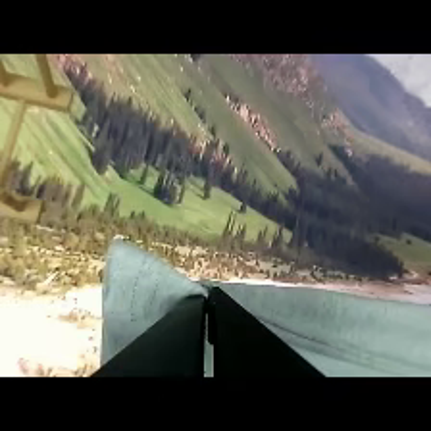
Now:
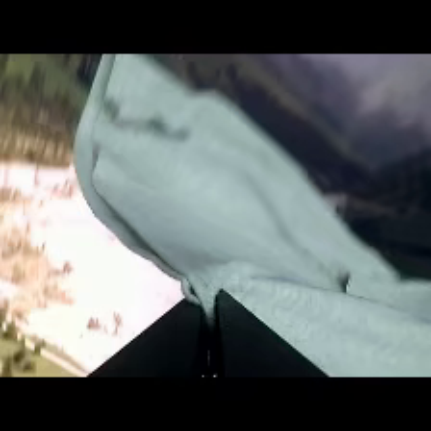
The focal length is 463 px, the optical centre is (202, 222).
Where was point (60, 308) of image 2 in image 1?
out of view
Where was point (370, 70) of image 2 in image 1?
out of view
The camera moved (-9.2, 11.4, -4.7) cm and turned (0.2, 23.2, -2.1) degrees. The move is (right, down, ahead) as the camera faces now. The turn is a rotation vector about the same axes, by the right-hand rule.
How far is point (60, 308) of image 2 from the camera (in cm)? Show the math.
Match in image 1: out of view, so can't triangulate
Depth ≈ 41.3 cm
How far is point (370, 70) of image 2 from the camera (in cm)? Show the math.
Match in image 1: out of view, so can't triangulate
Depth ≈ 64.4 cm
